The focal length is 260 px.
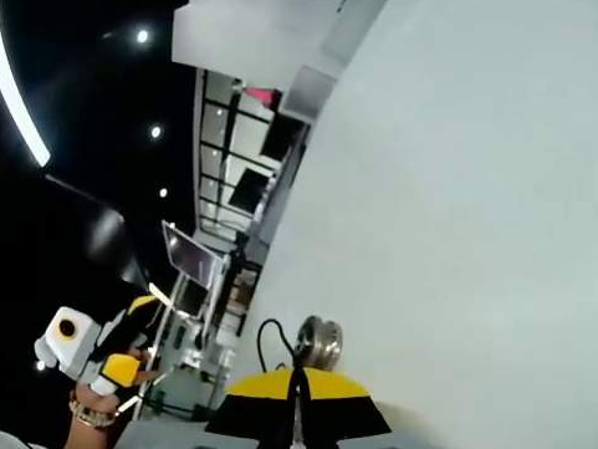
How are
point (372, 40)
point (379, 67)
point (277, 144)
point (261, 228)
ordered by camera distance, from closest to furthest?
point (379, 67) → point (372, 40) → point (261, 228) → point (277, 144)

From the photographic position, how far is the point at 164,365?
456.9cm

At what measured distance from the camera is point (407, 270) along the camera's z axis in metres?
0.131

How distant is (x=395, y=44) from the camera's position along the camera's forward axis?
33.8cm

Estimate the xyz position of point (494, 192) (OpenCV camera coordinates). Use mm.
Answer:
(82, -15, 88)

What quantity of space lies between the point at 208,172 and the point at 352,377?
5162 millimetres

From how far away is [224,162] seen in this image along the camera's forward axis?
4.584 m

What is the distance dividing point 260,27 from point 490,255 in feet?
8.883

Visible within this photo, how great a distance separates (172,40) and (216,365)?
575.9cm

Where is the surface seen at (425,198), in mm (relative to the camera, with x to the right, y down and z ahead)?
(73, -16, 139)

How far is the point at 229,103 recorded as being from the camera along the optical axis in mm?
3604

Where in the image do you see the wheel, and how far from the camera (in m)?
(318, 342), 0.157 m

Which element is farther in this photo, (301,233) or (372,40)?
(372,40)

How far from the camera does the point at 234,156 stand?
446.0cm

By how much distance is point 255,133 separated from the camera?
3991 mm

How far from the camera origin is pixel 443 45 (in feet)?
0.569

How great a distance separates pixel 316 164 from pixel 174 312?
5.869 m

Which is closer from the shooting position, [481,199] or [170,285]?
[481,199]
